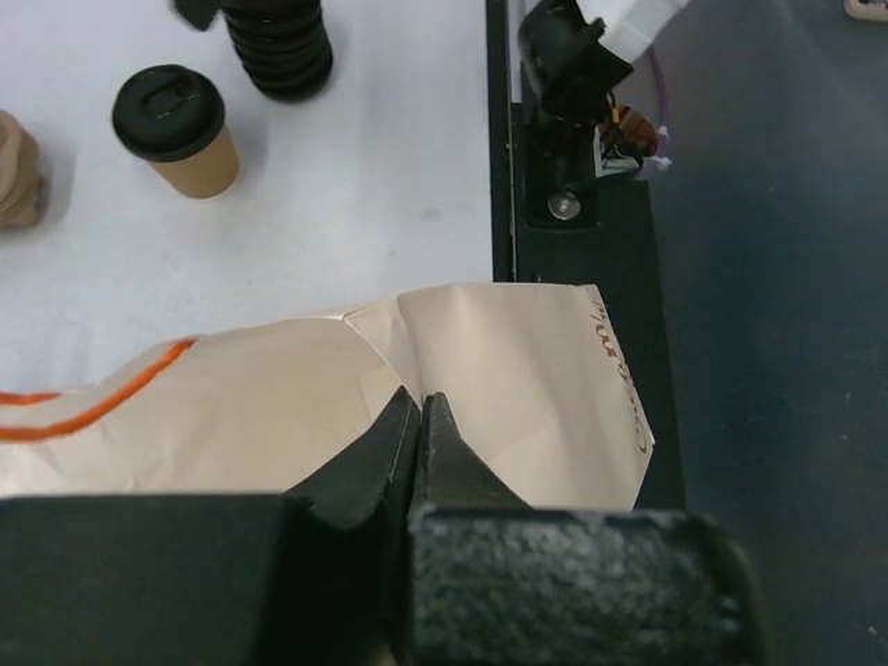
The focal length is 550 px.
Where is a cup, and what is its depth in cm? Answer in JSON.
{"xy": [168, 117], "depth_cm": 42.5}
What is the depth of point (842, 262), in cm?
51.6
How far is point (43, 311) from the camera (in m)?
0.483
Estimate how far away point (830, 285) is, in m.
0.508
